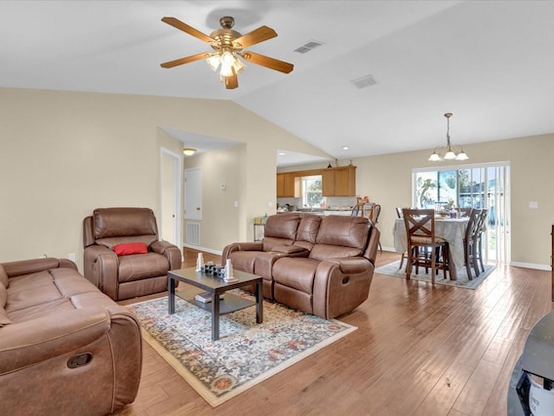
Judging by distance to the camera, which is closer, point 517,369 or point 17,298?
point 517,369

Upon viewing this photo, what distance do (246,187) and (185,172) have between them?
261 centimetres

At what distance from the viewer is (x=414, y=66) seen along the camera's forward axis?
3866 millimetres

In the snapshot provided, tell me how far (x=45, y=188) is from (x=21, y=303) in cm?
254

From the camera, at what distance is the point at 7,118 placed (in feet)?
12.5

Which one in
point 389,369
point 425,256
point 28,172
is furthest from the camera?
point 425,256

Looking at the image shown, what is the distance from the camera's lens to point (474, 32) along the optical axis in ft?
10.3

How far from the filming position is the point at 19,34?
2.69m

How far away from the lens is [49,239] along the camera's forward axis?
4.09m

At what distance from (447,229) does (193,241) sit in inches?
221

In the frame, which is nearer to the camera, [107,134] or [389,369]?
[389,369]

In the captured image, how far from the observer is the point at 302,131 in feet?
21.6

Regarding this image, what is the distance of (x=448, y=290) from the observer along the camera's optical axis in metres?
3.96

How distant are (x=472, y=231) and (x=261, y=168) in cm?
390

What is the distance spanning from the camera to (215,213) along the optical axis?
6.88m

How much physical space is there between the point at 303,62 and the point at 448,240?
330cm

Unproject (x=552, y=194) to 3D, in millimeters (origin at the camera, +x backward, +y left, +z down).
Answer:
(-5009, -4649, -222)

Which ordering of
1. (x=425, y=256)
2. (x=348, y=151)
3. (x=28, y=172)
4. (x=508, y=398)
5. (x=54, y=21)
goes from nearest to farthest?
(x=508, y=398)
(x=54, y=21)
(x=28, y=172)
(x=425, y=256)
(x=348, y=151)

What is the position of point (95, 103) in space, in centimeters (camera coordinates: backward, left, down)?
(-438, 262, -151)

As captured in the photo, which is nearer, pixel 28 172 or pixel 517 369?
pixel 517 369

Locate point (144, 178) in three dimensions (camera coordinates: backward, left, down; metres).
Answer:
(-4.84, 2.11, -0.48)

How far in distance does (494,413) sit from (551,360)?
0.77 m

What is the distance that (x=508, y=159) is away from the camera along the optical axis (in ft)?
18.0
